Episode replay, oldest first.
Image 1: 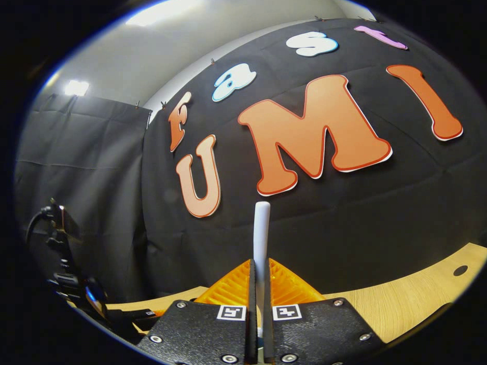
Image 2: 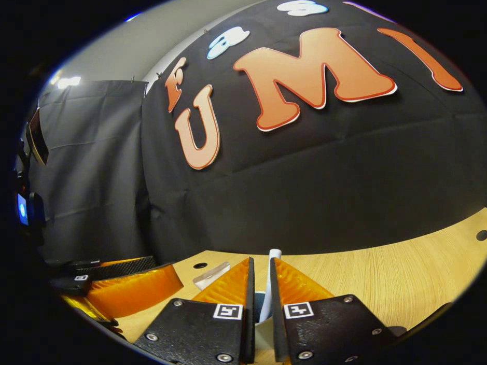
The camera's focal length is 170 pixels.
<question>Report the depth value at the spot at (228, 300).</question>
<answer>74 mm</answer>
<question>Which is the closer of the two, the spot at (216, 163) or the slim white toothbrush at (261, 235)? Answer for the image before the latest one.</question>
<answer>the slim white toothbrush at (261, 235)</answer>
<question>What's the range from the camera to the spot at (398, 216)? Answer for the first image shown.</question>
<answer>278 mm</answer>
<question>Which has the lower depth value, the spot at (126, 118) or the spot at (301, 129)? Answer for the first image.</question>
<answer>the spot at (301, 129)</answer>
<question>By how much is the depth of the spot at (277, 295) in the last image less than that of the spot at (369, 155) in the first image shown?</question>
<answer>247 mm</answer>
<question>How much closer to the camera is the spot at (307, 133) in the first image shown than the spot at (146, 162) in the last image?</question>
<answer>510 mm</answer>
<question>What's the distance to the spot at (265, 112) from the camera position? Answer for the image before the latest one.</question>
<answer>503 mm</answer>
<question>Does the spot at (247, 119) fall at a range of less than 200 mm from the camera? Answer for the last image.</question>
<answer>no</answer>
